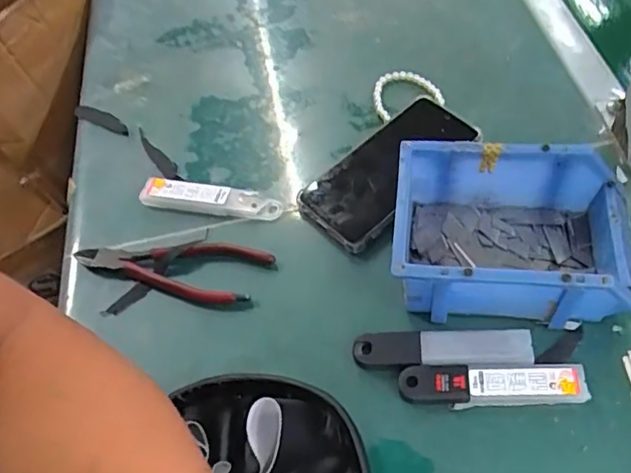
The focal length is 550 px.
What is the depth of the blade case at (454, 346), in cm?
40.6
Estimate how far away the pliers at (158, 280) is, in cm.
45.5
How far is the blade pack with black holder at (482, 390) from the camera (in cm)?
39.0
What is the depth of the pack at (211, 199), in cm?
48.9
